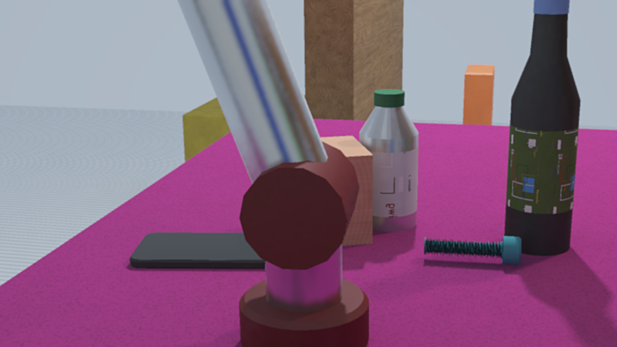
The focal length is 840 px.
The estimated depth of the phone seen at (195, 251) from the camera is 76.0 centimeters.
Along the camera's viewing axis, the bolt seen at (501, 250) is 73.5 centimeters out.
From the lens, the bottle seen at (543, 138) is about 73.3 centimeters away.
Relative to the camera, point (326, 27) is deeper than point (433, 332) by 91.3 centimeters.
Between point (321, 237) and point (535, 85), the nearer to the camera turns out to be point (321, 237).
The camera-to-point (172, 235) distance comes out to 80.4 centimeters.
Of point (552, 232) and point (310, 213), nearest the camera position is point (310, 213).
